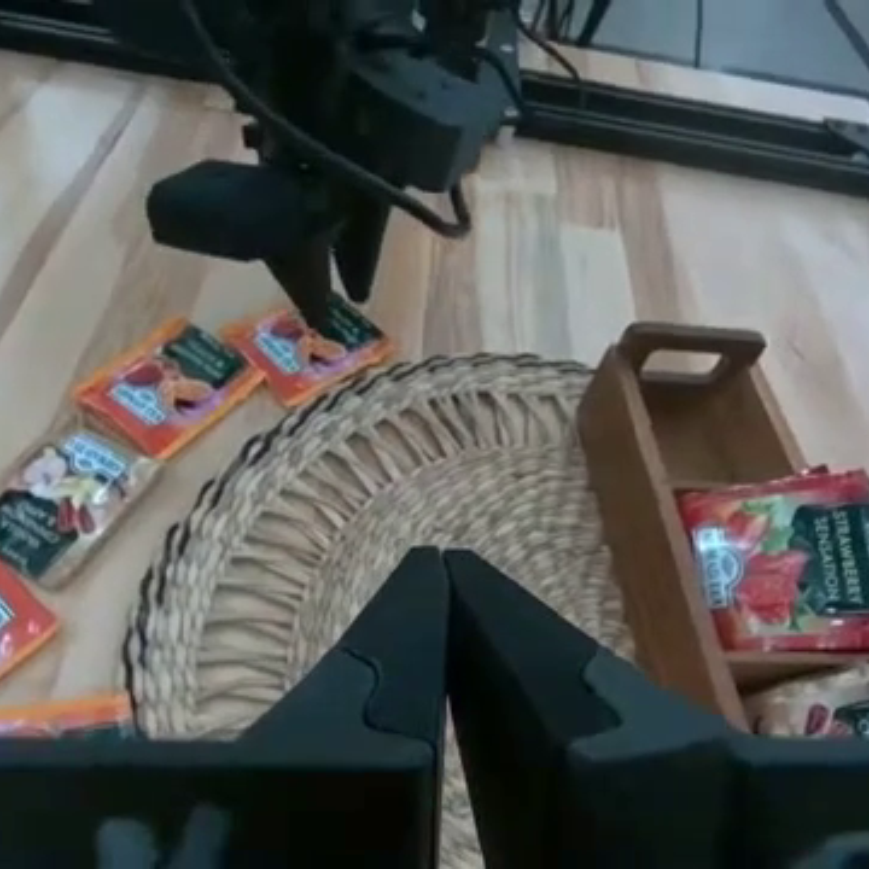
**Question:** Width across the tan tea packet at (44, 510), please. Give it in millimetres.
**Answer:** 72 millimetres

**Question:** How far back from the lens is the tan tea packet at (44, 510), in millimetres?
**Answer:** 344 millimetres

